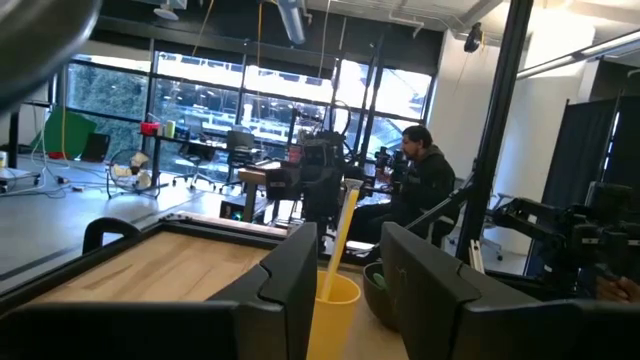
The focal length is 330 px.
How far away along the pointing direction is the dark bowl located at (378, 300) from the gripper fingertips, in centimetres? About 30.7 cm.
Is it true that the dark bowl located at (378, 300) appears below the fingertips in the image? Yes.
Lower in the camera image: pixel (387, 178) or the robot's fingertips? The robot's fingertips.
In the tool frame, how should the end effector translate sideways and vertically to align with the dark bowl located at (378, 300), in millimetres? Right by 75 mm / down by 281 mm.
